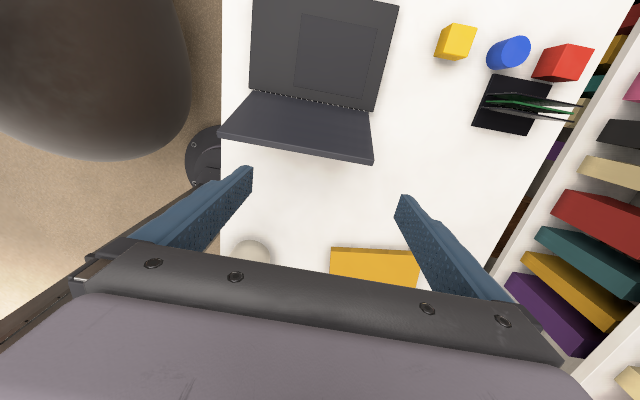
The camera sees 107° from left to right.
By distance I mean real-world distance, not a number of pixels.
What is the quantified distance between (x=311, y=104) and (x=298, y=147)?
0.529ft

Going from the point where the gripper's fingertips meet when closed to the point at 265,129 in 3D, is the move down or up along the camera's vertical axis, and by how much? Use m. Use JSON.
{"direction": "up", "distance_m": 0.105}

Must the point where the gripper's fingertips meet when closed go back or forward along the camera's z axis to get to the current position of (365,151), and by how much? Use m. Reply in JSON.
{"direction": "forward", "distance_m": 0.162}

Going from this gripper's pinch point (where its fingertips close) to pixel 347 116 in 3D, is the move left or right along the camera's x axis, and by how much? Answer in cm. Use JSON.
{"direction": "right", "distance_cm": 4.8}

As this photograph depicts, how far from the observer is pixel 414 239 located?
16.5 cm

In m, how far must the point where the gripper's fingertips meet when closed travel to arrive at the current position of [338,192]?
0.369

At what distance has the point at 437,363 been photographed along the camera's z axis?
0.056 m

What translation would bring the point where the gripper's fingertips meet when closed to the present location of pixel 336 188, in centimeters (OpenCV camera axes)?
(3.5, -2.1, 36.2)

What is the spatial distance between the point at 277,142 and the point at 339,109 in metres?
0.184

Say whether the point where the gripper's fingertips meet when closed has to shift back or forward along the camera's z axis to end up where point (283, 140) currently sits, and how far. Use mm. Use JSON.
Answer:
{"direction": "forward", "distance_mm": 149}

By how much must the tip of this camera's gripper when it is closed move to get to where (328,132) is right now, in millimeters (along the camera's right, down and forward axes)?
(9, -107, 188)

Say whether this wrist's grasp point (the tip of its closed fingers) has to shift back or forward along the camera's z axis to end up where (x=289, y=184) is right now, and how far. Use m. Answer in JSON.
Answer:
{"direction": "forward", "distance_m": 0.363}

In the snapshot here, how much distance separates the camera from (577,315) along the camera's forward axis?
31.12 inches

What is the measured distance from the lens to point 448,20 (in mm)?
433

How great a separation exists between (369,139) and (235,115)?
22.7 cm

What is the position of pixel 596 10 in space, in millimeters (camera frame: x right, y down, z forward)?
(490, -336, 419)

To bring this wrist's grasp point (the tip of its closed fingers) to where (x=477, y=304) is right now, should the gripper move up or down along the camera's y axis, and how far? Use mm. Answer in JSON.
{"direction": "down", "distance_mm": 41}

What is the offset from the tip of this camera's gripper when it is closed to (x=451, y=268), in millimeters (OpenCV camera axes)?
(61, 41, -90)

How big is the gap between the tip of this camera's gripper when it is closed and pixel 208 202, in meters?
0.103

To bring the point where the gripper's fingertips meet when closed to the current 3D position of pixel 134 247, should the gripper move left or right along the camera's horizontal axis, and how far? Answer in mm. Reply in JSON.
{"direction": "left", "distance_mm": 63}
